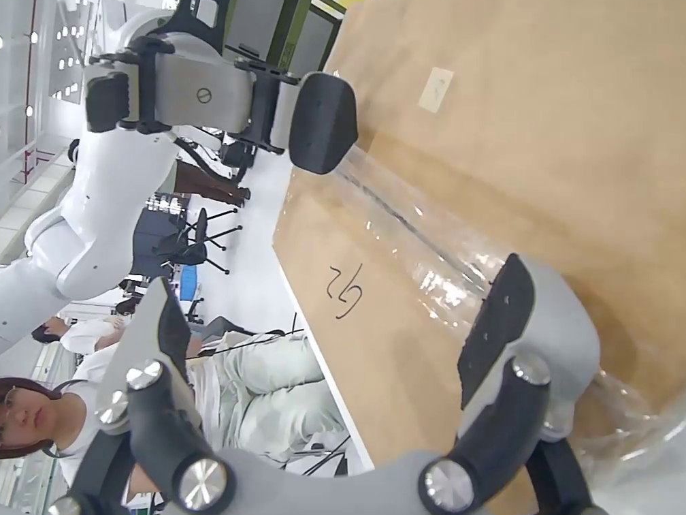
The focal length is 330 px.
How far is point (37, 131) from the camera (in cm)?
515.7
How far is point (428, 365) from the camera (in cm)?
14.6
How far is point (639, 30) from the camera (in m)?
0.085
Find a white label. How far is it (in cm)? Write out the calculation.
Pixel: (439, 80)
Edge pixels: (426, 109), (444, 69)
Size in the image = √((444 - 426)² + (109 - 69)²) = 44 px
Real size ≈ 2.1 cm
Distance = focal length · real size / size in the image = 330 · 2.1 / 44 = 15.8 cm
